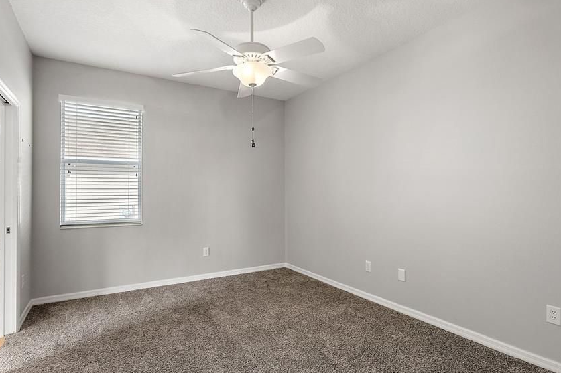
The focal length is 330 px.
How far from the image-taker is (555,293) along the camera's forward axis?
2261mm

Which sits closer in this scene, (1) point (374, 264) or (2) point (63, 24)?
(2) point (63, 24)

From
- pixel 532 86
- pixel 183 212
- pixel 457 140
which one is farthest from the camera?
pixel 183 212

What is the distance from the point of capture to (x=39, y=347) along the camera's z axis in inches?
97.5

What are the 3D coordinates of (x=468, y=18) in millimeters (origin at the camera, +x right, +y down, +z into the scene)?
(1529, -1375, 2771)

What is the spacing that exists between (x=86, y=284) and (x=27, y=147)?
1617mm

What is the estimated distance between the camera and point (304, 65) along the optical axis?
382 centimetres

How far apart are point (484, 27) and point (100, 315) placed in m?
4.20

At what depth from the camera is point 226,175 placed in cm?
466

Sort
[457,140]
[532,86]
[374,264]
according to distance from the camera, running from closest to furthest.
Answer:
[532,86]
[457,140]
[374,264]

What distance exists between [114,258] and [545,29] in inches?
177

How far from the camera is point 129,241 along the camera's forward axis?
3942mm

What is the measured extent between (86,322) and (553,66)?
13.8 feet

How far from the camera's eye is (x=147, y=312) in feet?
10.6

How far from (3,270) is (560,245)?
13.8 ft

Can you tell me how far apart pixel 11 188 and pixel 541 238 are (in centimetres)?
407

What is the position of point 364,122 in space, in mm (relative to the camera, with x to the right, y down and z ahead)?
(947, -717, 3775)

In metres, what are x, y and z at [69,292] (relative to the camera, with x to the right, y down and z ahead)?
(-2.35, 1.18, 3.59)

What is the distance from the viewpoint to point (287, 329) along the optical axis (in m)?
2.87

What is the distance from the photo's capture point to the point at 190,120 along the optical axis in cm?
436

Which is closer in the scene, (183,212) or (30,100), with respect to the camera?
(30,100)

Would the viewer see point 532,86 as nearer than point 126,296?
Yes

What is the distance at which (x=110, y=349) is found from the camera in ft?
8.05
